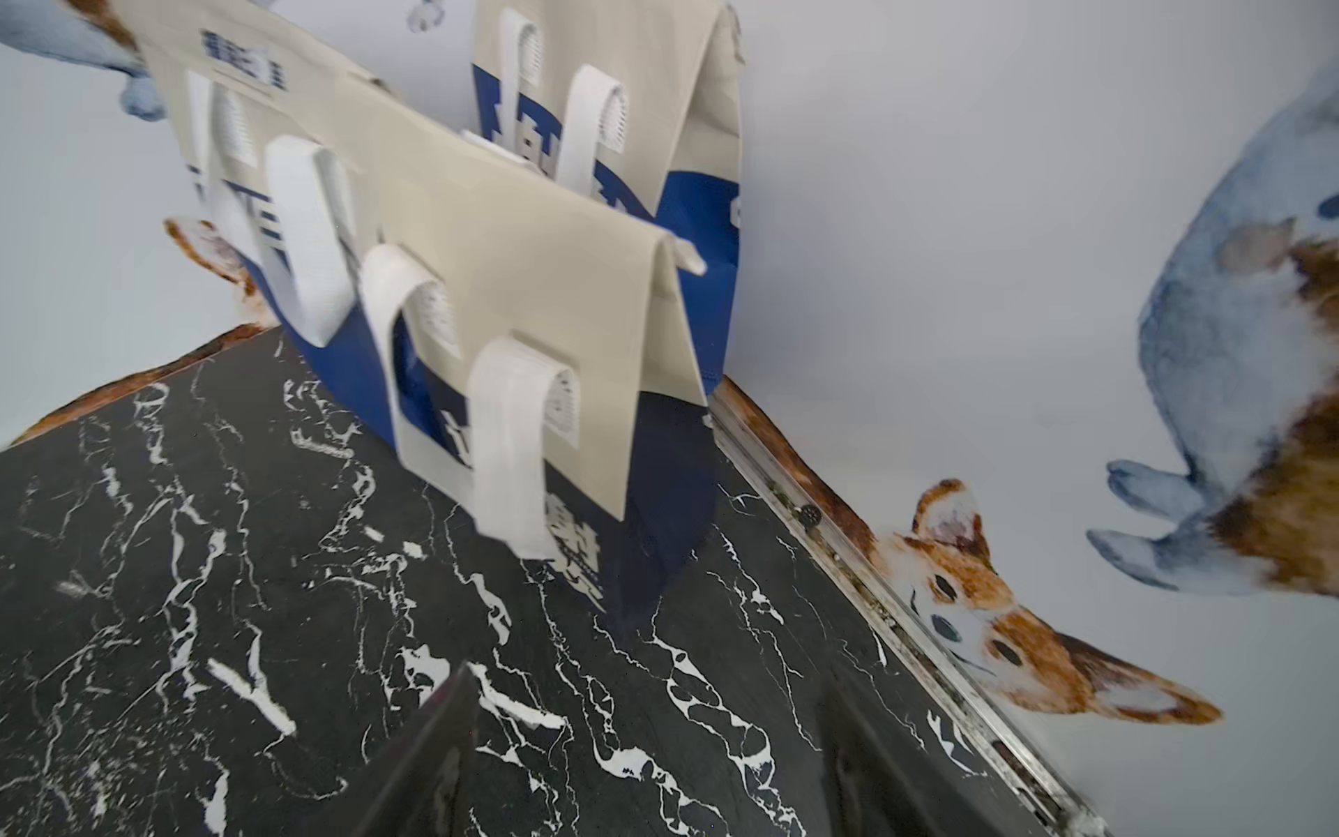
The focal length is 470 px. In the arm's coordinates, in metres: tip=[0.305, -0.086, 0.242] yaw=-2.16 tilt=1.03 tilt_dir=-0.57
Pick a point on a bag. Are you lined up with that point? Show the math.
Bag: at (630, 65)
Where the gripper would land if lowered straight down: (661, 727)
Offset right in the picture ~ -0.013 m
Offset up in the picture ~ 0.243 m
Picture right, in the arm's axes = (cos(yaw), sin(yaw)) = (cos(-2.16), sin(-2.16)) = (-0.556, -0.831)
Picture up, in the arm's axes = (-sin(yaw), cos(yaw)) = (0.831, -0.556)
Move = offset right * picture right + offset up * picture up = -0.013 * (-0.556, -0.831) + 0.243 * (0.831, -0.556) = (0.209, -0.124) m
Target = tip + move = (0.305, -0.086) + (0.209, -0.124) = (0.514, -0.210) m
Length of the move = sqrt(0.209**2 + (-0.124)**2) = 0.243 m
Lined up (within 0.02 m)? 0.243 >= 0.02, so no
